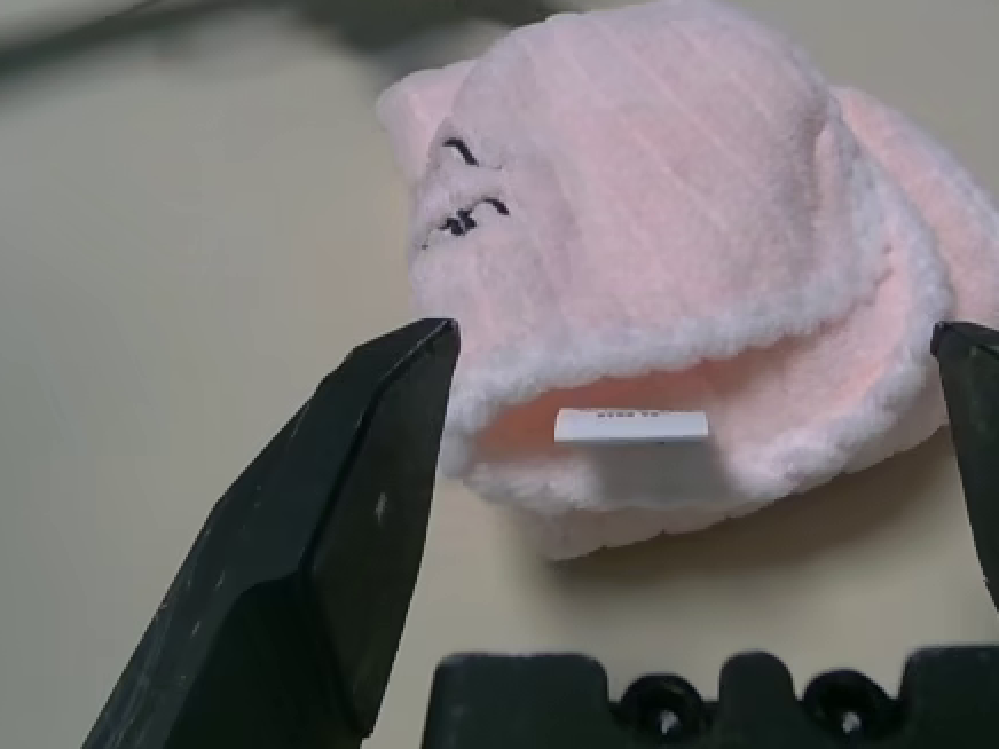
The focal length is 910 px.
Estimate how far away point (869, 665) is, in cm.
15.8
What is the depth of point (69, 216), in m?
0.277
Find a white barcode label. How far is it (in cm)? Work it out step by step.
Position in the image: (576, 427)
Endpoints: (555, 426), (706, 426)
Apparent span = 706 - 555 = 151 px
Physical span ≈ 2.6 cm
Depth = focal length · physical span / apparent span = 910 · 2.6 / 151 = 15.7 cm
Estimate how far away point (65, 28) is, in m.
0.386
